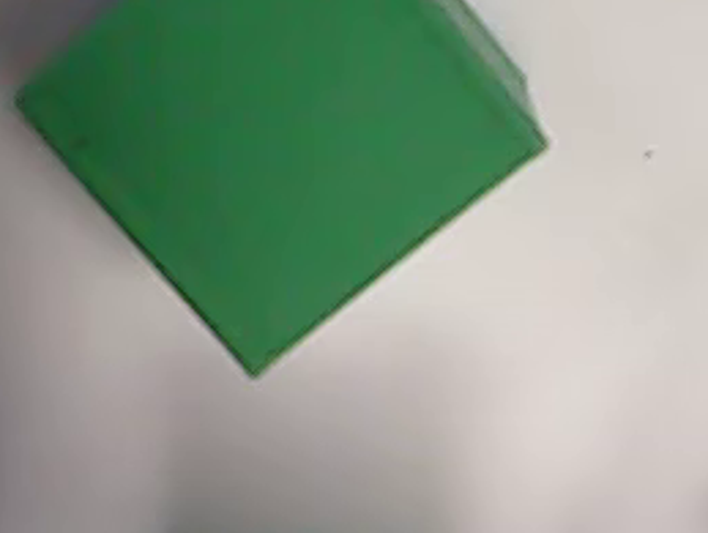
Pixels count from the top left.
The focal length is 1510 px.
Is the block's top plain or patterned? The block's top looks plain, with no pattern on it.
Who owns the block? Can't tell from the photo.
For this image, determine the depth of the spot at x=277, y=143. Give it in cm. Somewhere near 8.0 centimeters.
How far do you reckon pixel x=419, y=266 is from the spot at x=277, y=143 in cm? I get 2.3 centimeters.
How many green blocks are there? Just one.
